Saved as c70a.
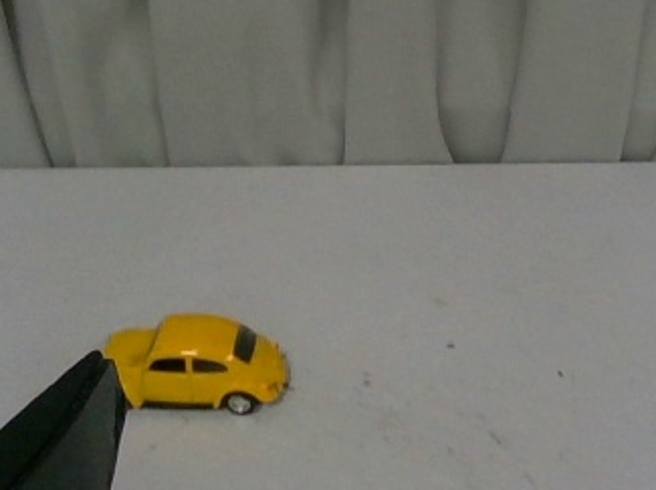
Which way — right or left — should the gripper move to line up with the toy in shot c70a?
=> Left
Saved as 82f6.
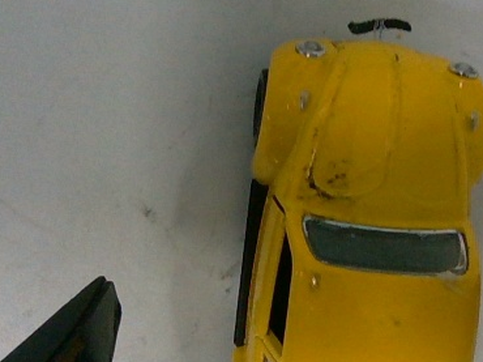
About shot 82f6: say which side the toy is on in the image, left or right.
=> Right
